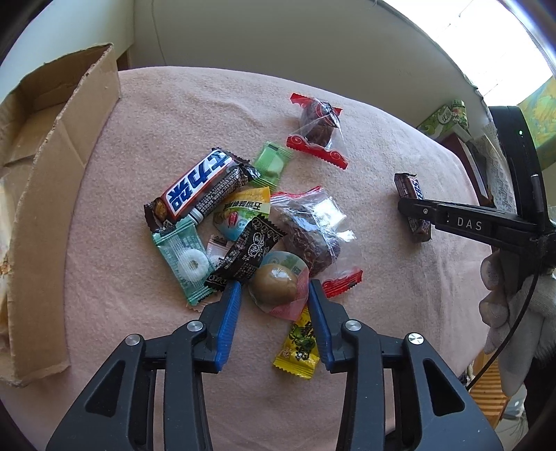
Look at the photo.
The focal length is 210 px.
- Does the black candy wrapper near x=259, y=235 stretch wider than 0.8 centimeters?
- yes
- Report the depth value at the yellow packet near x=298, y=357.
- approx. 11.0 centimeters
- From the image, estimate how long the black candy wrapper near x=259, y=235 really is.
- approx. 5.0 centimeters
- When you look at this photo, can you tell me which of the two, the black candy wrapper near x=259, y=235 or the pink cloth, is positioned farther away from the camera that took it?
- the pink cloth
